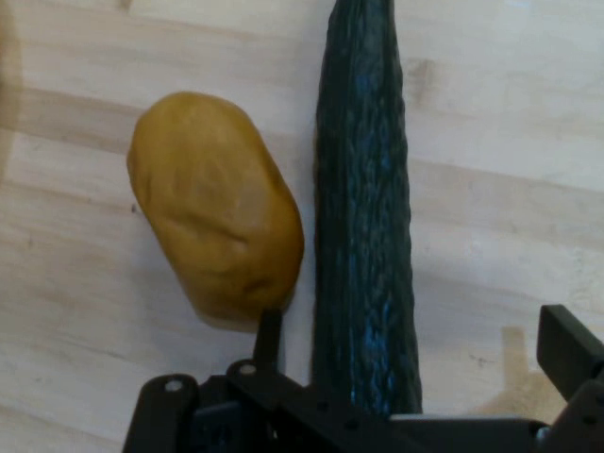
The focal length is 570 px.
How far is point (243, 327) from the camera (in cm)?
23.3
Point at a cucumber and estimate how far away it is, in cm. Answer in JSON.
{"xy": [365, 342], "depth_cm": 18.9}
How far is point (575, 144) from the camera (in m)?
0.235
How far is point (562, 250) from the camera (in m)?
0.223
